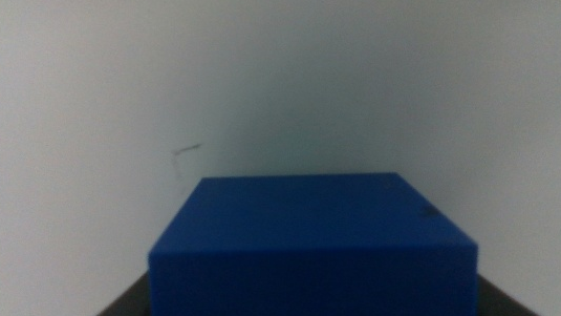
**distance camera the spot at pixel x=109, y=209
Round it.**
15 cm

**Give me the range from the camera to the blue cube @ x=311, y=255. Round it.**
8 cm

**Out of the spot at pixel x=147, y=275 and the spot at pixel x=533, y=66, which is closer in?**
the spot at pixel x=147, y=275

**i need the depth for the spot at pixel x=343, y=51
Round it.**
14 cm

